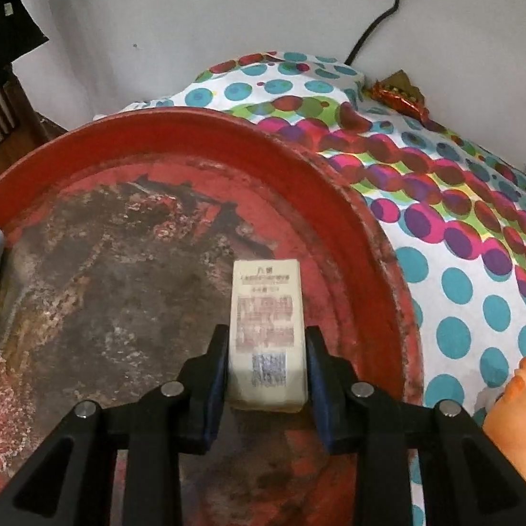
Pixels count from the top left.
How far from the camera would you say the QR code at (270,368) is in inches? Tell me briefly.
I'd estimate 4 inches.
